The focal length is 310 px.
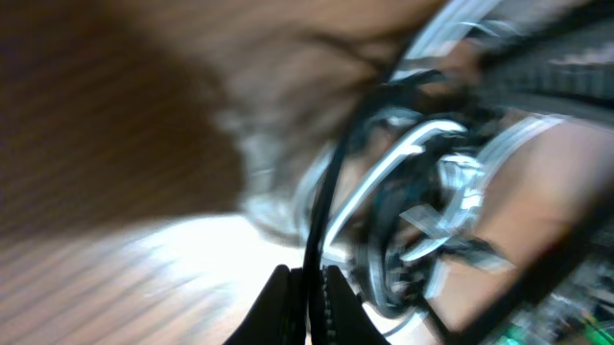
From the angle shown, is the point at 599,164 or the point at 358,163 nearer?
the point at 358,163

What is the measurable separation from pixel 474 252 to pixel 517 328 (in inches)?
4.81

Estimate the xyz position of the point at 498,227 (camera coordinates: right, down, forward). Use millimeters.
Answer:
(138, 40, 225)

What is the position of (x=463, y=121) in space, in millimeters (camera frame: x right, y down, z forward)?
(68, -23, 136)

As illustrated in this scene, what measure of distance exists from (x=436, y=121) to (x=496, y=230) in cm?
14.0

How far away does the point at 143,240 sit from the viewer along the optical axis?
9.8cm

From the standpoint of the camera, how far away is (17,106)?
7.0cm

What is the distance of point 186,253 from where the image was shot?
0.11 m

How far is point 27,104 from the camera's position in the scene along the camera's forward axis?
71 mm

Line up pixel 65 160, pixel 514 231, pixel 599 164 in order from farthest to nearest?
pixel 599 164
pixel 514 231
pixel 65 160

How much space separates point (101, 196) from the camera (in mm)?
87

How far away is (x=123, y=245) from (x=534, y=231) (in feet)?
1.00

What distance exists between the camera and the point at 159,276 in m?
0.11

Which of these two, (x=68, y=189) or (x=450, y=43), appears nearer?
(x=68, y=189)

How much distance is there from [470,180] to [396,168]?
4.6 centimetres

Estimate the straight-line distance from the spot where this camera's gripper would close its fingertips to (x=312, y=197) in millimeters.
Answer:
38

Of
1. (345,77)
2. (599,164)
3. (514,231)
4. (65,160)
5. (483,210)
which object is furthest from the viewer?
(599,164)

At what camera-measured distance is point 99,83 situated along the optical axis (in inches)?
2.99

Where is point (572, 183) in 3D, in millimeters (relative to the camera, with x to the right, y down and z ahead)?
(226, 9, 264)

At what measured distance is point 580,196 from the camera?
0.29 meters

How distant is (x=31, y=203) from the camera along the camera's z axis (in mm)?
79

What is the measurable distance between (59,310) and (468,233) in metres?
0.20

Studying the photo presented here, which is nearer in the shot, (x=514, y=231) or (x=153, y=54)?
(x=153, y=54)

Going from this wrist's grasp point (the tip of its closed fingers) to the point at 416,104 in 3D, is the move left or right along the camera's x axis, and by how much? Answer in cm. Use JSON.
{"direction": "right", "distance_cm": 4.5}

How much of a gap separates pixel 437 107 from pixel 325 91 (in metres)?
0.05

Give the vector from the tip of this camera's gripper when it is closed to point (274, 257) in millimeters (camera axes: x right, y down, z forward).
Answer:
(-13, 1, 33)

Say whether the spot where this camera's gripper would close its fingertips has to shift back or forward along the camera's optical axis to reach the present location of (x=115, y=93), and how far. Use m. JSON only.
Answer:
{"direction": "back", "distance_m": 0.017}
